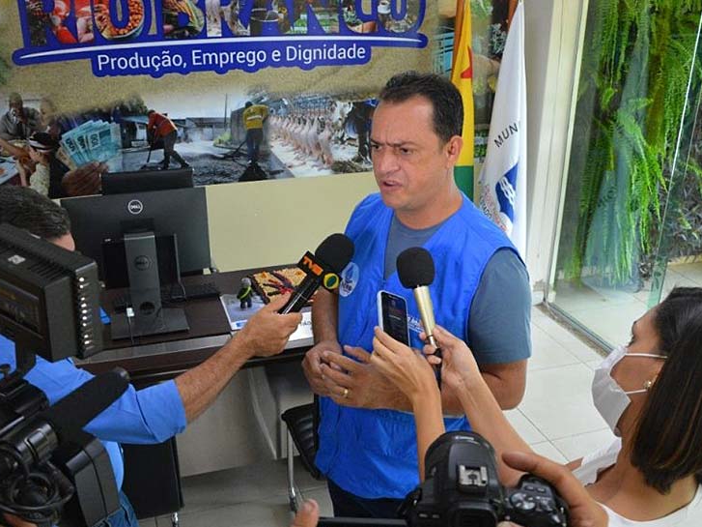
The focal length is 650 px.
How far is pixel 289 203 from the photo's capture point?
4.12 metres

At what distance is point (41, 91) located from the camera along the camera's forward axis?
11.5ft

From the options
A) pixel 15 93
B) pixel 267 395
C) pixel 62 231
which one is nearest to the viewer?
pixel 62 231

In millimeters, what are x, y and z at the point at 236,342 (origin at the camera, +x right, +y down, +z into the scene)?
(-287, 198, 1620)

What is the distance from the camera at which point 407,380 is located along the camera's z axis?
1286mm

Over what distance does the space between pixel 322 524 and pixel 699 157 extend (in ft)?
14.5

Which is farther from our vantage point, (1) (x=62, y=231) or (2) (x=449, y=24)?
(2) (x=449, y=24)

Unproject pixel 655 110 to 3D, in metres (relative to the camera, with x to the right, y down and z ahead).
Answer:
(1.70, -0.85, 3.71)

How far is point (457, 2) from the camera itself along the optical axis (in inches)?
156

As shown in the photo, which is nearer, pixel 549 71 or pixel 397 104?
pixel 397 104

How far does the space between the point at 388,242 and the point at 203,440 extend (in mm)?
1401

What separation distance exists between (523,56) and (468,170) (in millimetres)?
740

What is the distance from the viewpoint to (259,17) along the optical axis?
369cm

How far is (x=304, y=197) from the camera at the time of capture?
163 inches

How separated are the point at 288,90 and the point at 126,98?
36.9 inches

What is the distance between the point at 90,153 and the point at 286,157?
1148 mm

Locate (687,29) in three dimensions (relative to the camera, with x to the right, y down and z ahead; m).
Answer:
(1.79, -1.24, 3.54)

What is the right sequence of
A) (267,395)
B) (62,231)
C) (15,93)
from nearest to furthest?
(62,231) → (267,395) → (15,93)

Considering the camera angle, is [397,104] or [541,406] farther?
[541,406]

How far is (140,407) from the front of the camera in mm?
1391

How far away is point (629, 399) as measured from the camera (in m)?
1.30

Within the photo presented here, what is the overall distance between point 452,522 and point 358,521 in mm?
209

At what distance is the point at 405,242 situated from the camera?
5.36 feet
